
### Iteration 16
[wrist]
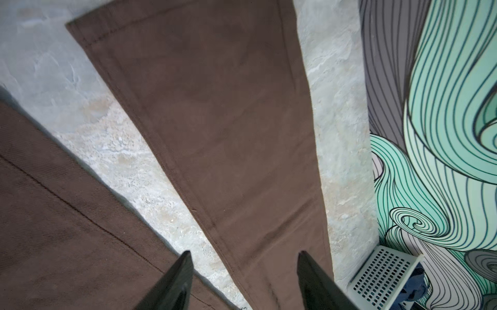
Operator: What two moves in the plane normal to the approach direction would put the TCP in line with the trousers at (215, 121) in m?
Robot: Left: 0.032 m, up: 0.035 m

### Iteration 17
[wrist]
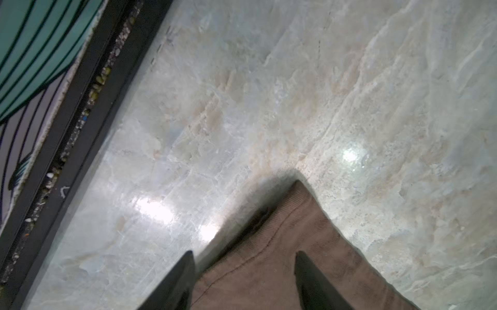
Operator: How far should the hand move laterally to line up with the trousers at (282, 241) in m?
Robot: Right: 0.037 m
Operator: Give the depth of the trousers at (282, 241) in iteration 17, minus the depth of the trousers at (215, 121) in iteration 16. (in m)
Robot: -0.039 m
